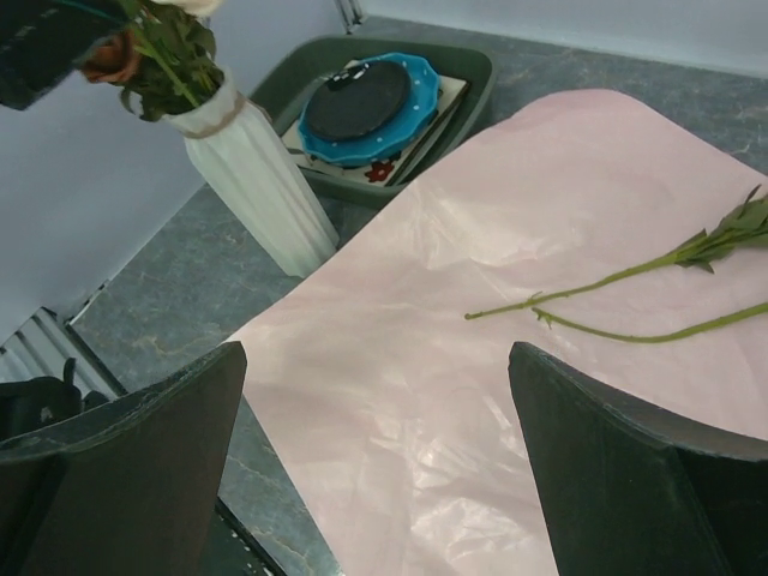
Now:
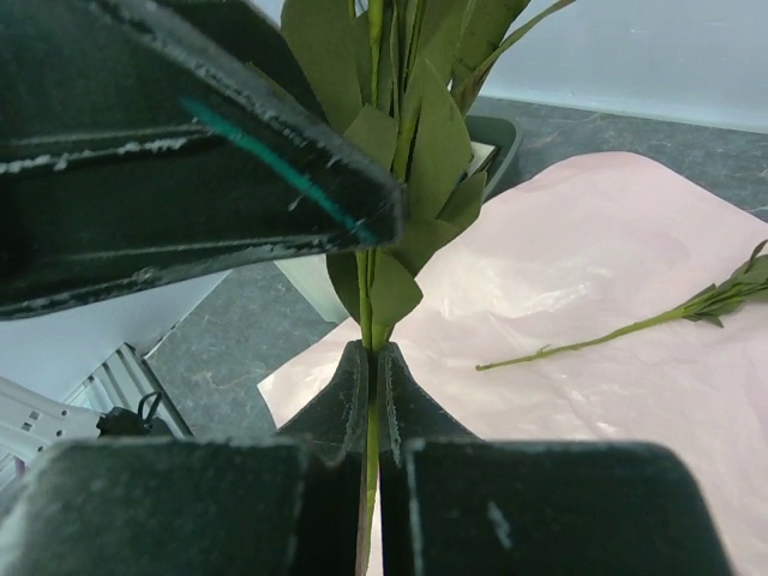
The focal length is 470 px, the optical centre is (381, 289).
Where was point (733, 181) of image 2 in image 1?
[711, 123]
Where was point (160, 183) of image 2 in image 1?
moved
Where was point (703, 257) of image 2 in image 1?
[688, 201]
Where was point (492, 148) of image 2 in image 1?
[463, 83]
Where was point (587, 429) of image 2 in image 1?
hidden
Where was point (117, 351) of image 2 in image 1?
[32, 316]
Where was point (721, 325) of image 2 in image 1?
[712, 271]
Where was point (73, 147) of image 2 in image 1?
out of view
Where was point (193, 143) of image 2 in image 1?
moved
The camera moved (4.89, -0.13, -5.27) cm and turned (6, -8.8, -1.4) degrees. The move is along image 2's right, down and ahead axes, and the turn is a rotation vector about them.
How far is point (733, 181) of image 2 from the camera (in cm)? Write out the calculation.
Match in image 1: (711, 123)
Lens distortion: small
Corrected for the turn = (711, 123) rotated by (-6, 8.8, 1.4) degrees = (823, 168)
Disparity in x = 823 - 733 = 90 px
Pixels from centre = 823 - 381 = 442 px
Depth = (focal length * move right - pixels from centre * move ahead) / disparity = (470 * 4.89 - 442 * (-5.27)) / 90 = (2298.3 - (-2329.34)) / 90 = 4627.64 / 90 = 51.4 cm
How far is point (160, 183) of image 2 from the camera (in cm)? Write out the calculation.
Match in image 1: it moved, so can't triangulate
Depth ≈ 8.1 cm
